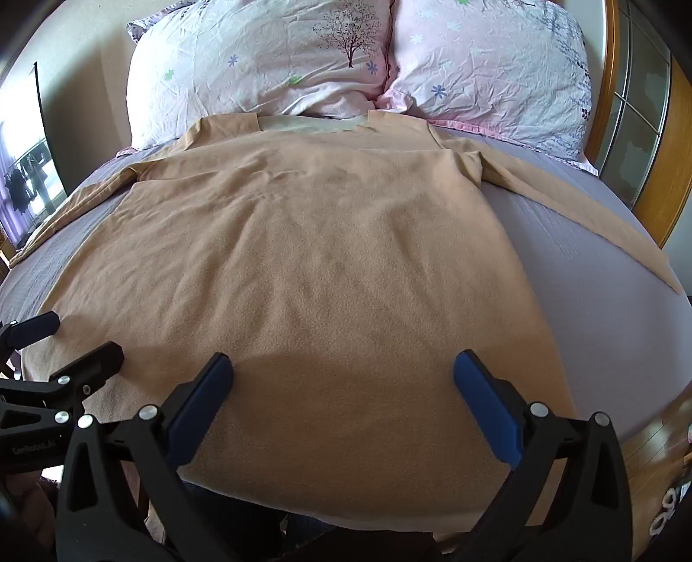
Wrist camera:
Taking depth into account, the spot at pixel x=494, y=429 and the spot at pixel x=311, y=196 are 20.1 centimetres apart.
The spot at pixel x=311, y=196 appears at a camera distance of 20.9 centimetres.
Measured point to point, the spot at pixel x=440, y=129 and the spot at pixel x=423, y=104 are 5.3 centimetres apart.
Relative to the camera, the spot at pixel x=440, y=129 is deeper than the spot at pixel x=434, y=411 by 28.1 centimetres.
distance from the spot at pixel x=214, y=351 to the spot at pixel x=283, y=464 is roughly 6.5 centimetres
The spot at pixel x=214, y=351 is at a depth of 11.9 centimetres.
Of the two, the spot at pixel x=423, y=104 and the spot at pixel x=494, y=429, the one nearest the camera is the spot at pixel x=494, y=429.
